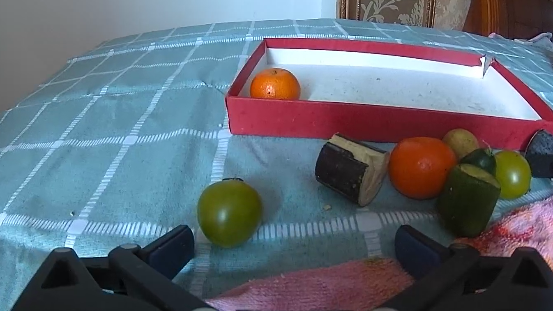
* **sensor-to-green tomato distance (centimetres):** 14
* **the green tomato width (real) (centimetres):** 3
